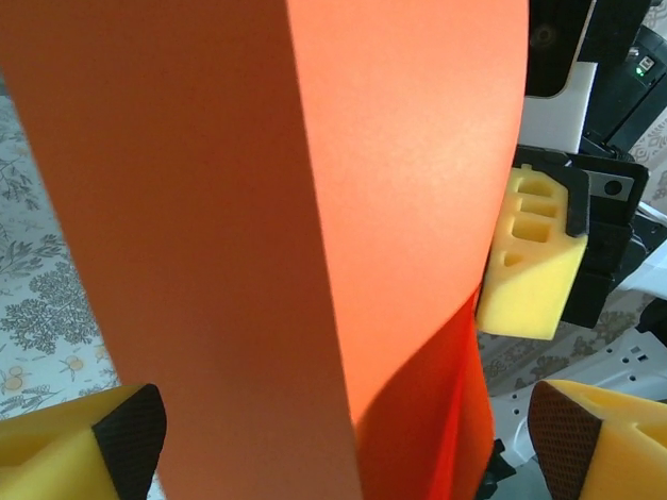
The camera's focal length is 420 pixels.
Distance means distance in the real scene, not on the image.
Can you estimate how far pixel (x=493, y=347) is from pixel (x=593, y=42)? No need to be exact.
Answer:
About 72 centimeters apart.
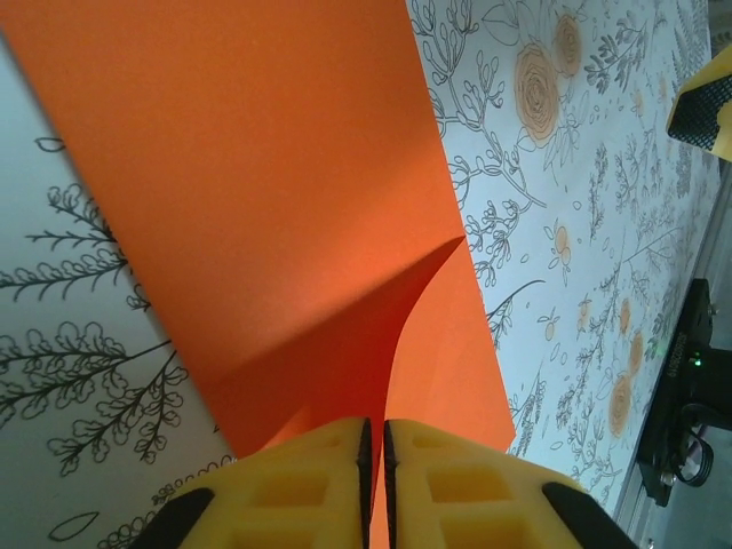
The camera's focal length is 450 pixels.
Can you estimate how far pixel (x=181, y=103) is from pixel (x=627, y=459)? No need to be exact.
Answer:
About 33 centimeters apart.
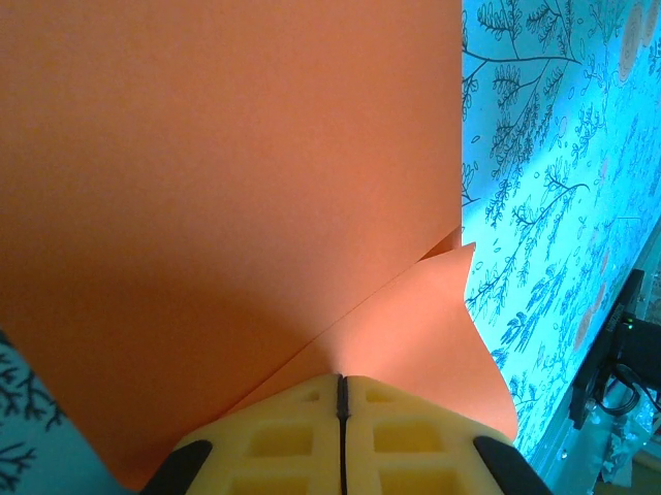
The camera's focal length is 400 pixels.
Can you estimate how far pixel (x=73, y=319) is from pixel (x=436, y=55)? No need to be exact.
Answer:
About 9 centimeters apart.
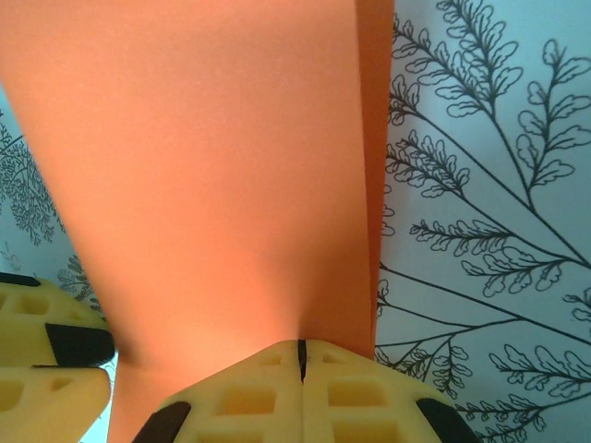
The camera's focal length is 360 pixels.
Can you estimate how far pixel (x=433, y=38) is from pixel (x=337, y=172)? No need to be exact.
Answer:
About 3 centimeters apart.
